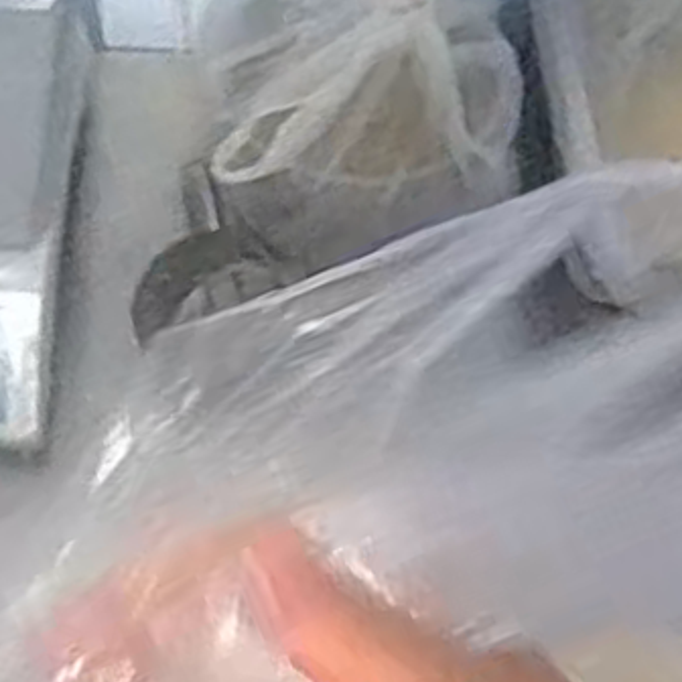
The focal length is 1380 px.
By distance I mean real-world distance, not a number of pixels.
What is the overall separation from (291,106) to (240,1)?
0.688 feet

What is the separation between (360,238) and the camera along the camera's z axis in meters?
0.901

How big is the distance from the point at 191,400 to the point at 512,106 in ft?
2.351

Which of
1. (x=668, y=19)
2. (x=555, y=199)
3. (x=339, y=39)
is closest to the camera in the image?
(x=555, y=199)

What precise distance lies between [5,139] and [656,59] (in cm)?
47.4

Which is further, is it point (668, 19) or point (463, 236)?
point (668, 19)

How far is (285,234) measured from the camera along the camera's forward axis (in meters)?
0.904

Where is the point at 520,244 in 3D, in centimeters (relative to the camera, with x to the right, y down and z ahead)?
(3.6, -2.0, 28.6)

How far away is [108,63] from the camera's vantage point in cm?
108.8

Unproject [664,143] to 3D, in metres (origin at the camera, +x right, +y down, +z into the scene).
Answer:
(0.234, -0.145, 1.036)

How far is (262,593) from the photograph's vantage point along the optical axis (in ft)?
1.028

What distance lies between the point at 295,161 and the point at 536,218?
23.51 inches

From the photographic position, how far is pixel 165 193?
111.1cm

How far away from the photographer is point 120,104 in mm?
1093

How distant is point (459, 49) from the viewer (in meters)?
0.901

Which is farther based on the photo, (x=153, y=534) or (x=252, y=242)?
(x=252, y=242)

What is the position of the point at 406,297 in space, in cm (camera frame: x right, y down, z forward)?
(1.3, -0.9, 29.1)

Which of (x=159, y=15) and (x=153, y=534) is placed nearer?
(x=153, y=534)

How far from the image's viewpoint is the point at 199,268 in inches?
36.77

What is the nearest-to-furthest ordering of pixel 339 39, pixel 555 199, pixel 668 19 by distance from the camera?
pixel 555 199
pixel 339 39
pixel 668 19

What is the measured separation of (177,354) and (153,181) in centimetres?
84.1

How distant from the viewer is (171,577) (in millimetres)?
308

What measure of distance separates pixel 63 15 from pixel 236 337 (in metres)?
0.727
